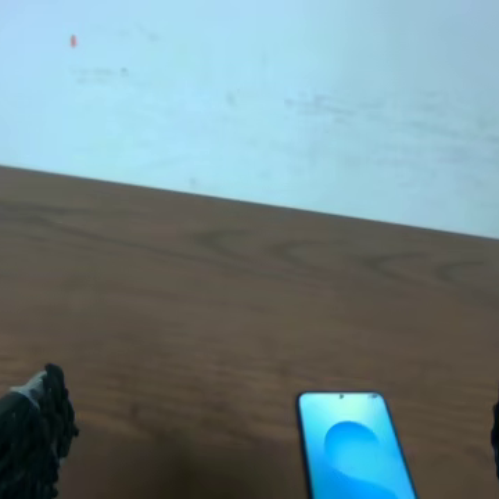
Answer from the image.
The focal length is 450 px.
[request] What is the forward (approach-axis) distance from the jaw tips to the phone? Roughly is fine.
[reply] 148 millimetres.
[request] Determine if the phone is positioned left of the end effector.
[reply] No.
